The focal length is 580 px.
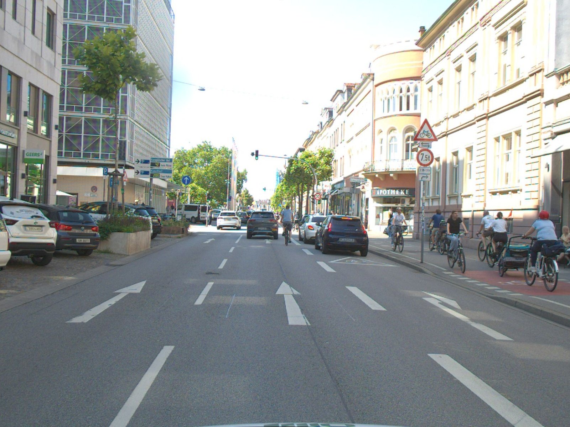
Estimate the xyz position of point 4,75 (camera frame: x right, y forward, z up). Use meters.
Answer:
(-14.29, 29.13, 6.72)

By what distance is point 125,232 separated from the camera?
19484 mm

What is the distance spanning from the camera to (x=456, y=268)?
17648 millimetres

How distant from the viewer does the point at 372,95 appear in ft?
174

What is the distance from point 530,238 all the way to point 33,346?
37.3 ft

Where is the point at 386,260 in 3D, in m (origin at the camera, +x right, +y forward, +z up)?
(3.66, 20.82, -1.61)

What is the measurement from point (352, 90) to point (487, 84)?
41.2 meters

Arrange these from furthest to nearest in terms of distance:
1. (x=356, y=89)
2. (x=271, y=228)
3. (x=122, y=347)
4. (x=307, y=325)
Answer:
(x=356, y=89), (x=271, y=228), (x=307, y=325), (x=122, y=347)

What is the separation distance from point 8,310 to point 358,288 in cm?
678

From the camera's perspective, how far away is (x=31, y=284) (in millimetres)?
11699

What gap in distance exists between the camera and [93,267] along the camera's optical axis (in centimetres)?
1546

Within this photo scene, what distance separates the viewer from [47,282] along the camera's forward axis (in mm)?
12172

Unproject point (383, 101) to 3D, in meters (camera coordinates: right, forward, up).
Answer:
(8.76, 50.96, 9.45)

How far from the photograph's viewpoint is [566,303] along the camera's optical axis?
10702mm

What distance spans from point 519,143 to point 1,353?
862 inches

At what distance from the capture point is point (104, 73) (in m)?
19.9

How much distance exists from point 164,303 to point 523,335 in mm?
5565

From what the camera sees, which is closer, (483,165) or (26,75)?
(483,165)

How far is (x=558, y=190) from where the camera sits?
20230 mm

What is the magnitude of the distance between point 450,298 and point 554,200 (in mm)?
10883

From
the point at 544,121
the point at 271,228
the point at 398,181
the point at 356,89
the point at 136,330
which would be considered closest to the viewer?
the point at 136,330

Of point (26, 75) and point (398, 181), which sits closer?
point (26, 75)
